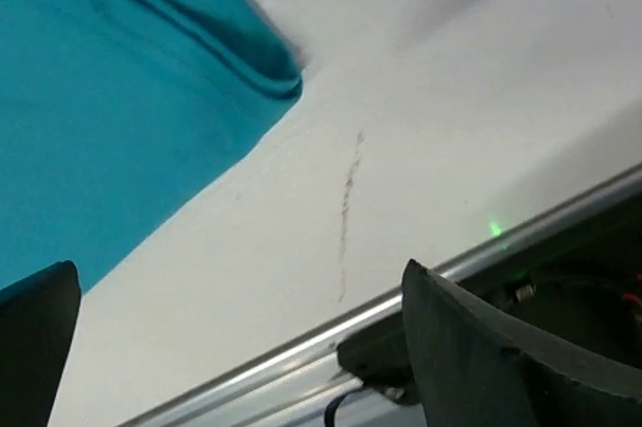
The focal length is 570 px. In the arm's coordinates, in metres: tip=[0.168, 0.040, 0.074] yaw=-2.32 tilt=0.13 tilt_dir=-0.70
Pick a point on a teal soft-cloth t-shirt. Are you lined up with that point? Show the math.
Teal soft-cloth t-shirt: at (26, 66)
Where the gripper would land: (246, 123)
Error right in the image ≈ -0.072 m
Error up in the image ≈ 0.023 m
Image right, in the arm's axes = (cos(yaw), sin(yaw)) = (cos(-2.32), sin(-2.32)) = (-0.681, -0.732)
Image up, in the arm's axes = (-sin(yaw), cos(yaw)) = (0.732, -0.681)
Move = error right × image right + error up × image up = -0.072 × (-0.681, -0.732) + 0.023 × (0.732, -0.681) = (0.066, 0.037) m
Target = tip + move = (0.168, 0.040) + (0.066, 0.037) = (0.234, 0.077) m
Distance to move = √(0.066² + 0.037²) = 0.076 m
Lined up (within 0.02 m)? 0.076 ≥ 0.02, so no
